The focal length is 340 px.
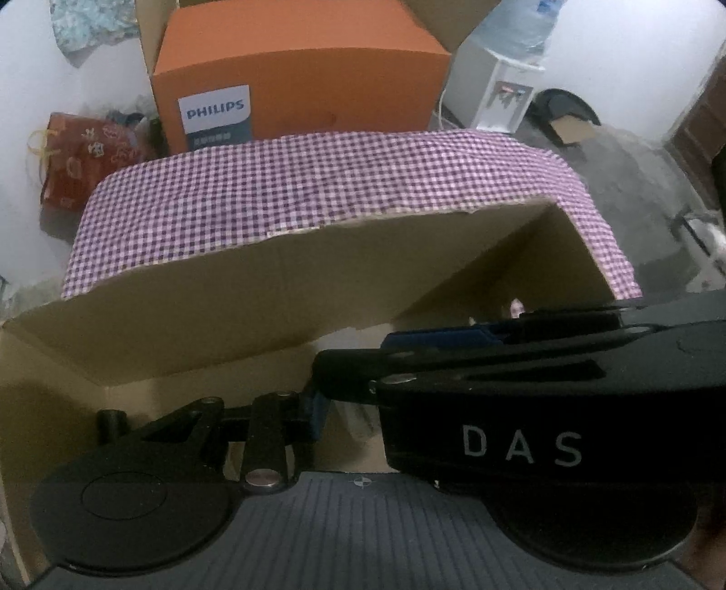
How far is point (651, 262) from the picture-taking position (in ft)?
3.445

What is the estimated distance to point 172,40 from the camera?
308mm

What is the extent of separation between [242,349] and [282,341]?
26mm

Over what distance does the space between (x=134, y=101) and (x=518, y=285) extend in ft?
4.239

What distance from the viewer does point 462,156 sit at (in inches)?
12.83

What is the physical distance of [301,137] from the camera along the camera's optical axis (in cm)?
31.6

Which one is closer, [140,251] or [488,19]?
[140,251]

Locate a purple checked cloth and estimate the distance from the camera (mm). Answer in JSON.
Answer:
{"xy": [318, 182], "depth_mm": 291}

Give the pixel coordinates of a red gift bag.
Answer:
(77, 154)

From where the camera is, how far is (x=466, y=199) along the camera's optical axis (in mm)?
307

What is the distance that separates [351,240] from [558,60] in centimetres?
172.5

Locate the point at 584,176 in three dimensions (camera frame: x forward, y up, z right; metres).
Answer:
(1.207, 0.540, 0.971)

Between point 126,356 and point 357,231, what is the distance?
14.8cm

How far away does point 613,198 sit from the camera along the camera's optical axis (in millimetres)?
1186

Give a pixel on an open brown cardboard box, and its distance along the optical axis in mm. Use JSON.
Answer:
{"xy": [191, 295], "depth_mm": 135}

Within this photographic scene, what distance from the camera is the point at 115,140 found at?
62.7 cm

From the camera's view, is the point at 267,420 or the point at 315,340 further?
the point at 315,340

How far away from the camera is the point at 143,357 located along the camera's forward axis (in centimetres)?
16.5

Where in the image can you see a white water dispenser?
(499, 86)

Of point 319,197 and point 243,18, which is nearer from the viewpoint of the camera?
point 319,197

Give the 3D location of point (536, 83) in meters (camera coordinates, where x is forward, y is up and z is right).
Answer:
(0.980, 0.816, 0.651)
